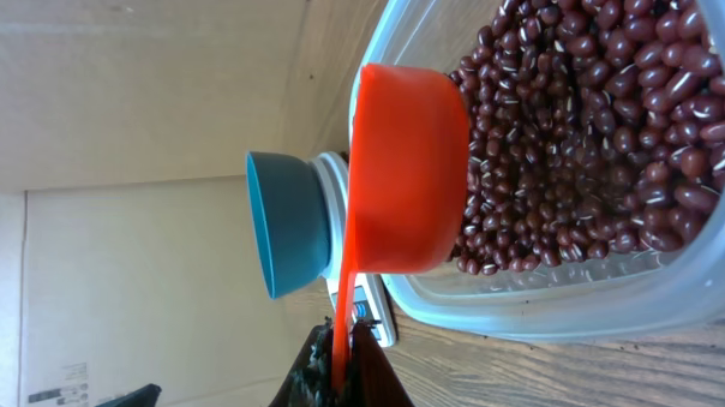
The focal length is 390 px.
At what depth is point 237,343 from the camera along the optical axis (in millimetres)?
1123

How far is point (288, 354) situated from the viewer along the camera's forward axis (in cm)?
116.9

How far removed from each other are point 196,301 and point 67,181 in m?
0.449

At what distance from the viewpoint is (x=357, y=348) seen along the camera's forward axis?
0.079 meters

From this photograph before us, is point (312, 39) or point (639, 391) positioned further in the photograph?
point (312, 39)

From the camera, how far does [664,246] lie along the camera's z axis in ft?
0.320

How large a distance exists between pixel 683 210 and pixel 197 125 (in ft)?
2.729

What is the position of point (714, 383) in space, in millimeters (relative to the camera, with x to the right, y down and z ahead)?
(115, 59, 130)

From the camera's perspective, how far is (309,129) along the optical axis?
59.1cm

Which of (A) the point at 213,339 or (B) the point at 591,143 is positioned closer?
(B) the point at 591,143

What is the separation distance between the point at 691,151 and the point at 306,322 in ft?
2.614

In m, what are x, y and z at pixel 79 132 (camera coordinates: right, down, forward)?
(-0.538, -0.135, 0.721)

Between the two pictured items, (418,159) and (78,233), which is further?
(78,233)

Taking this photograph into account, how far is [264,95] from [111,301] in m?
0.731

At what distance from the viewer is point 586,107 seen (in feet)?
0.419

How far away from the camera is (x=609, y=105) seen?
11.7 cm

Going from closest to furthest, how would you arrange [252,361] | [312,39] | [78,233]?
[312,39]
[78,233]
[252,361]

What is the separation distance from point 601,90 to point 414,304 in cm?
10.0

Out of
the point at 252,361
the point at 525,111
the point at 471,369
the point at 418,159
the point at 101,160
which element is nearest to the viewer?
the point at 418,159

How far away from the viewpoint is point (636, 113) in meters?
0.108

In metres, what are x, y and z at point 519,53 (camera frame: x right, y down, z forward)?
(0.058, -0.056, 0.146)

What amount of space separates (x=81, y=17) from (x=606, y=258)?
1.915ft

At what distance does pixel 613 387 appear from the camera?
16.4 centimetres
